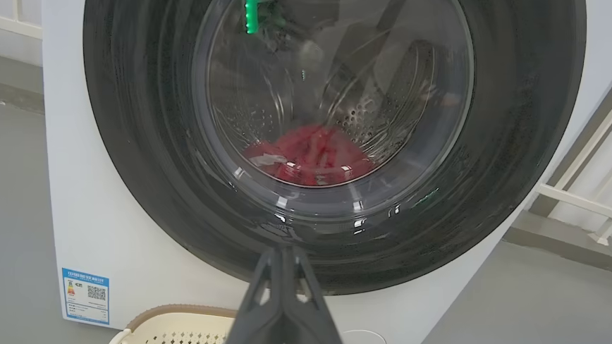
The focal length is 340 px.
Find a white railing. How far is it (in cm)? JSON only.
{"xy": [26, 29], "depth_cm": 86.0}
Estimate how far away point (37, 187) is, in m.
0.760
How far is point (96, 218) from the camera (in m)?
0.416
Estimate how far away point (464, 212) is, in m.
0.377
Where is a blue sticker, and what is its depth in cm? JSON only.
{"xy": [85, 287], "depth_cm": 47.6}
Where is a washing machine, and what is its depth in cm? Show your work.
Position in the image: (242, 41)
Edge pixels: (49, 163), (551, 163)
Apparent size = 551 - 49 = 502 px
Actual size: about 53.3 cm
Depth = focal length * actual size / apparent size = 340 * 53.3 / 502 = 36.1 cm
